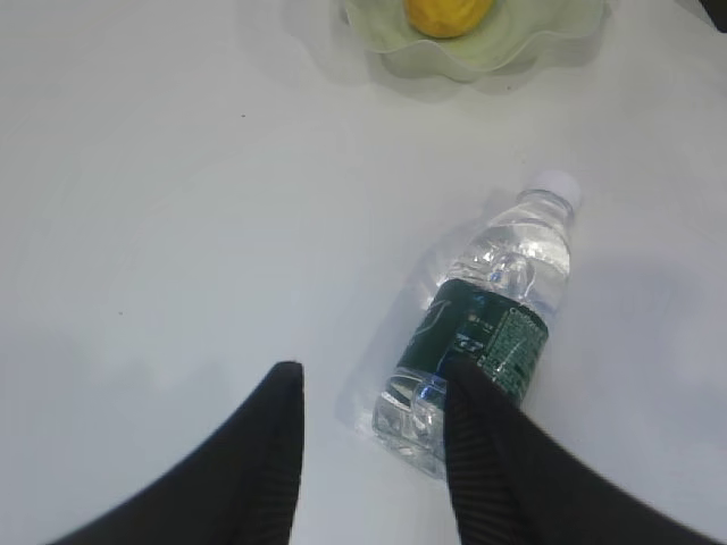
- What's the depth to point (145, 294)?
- Point (145, 294) sits about 34 cm away.
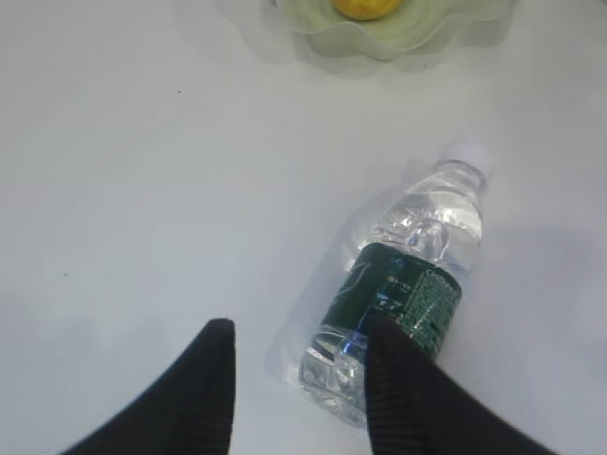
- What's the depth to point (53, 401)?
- Point (53, 401) sits about 29 cm away.
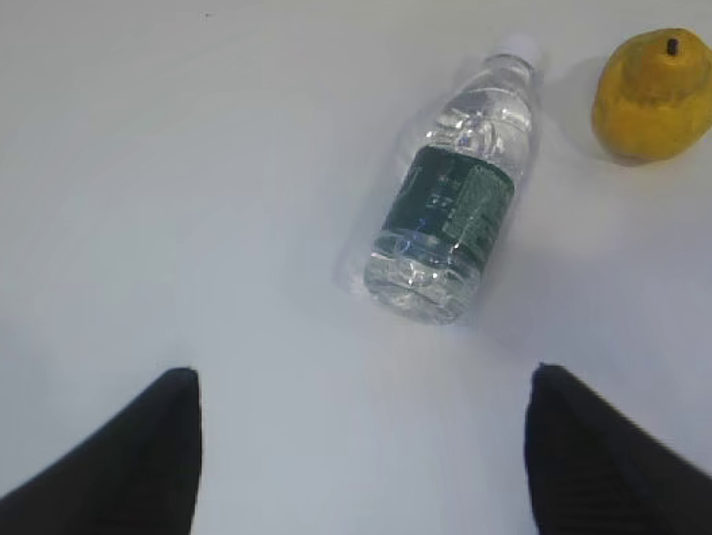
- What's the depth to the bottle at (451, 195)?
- The bottle at (451, 195) sits about 34 cm away.
